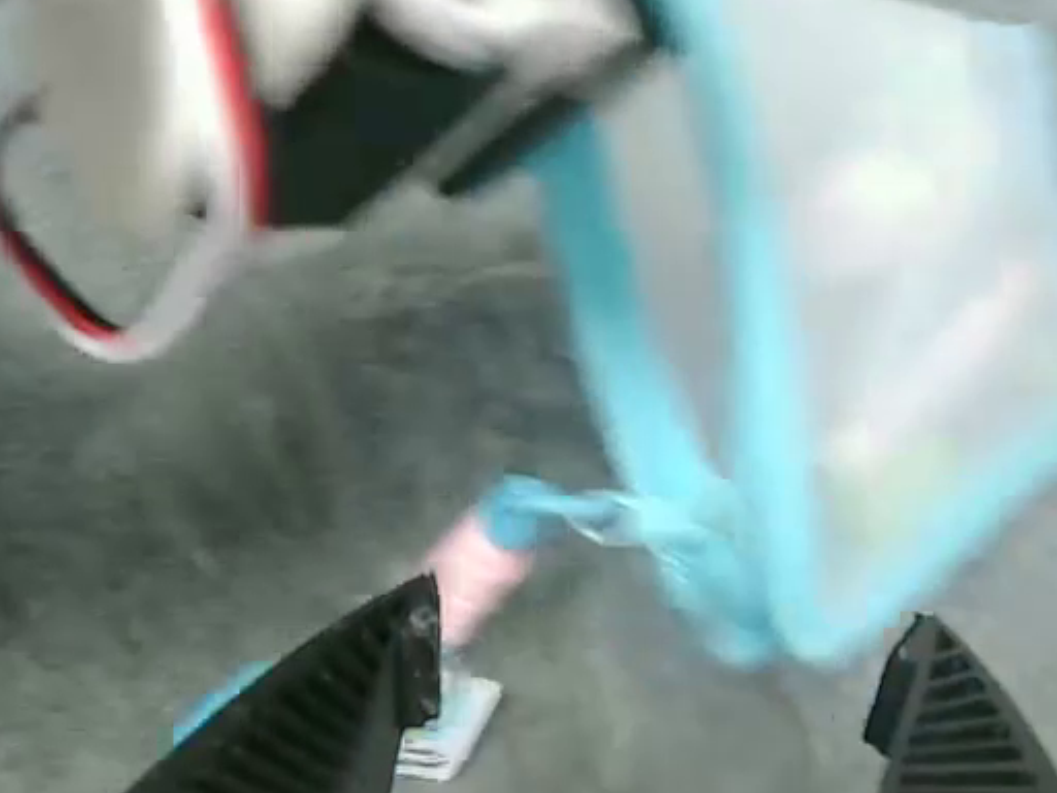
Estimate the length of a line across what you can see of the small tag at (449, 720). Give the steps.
Actual span ≈ 2.6 cm
Edge pixels: (420, 777), (473, 676)
Apparent span = √((473 - 420)² + (777 - 676)²) = 114 px
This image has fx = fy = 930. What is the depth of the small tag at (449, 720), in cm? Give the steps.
Depth = focal length · actual span / apparent span = 930 · 2.6 / 114 = 21.2 cm
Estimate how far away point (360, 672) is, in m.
0.11
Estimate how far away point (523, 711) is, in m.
0.23
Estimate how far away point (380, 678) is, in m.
0.11
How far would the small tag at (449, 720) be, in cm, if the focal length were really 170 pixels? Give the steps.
Depth = focal length · actual span / apparent span = 170 · 2.6 / 114 = 3.9 cm
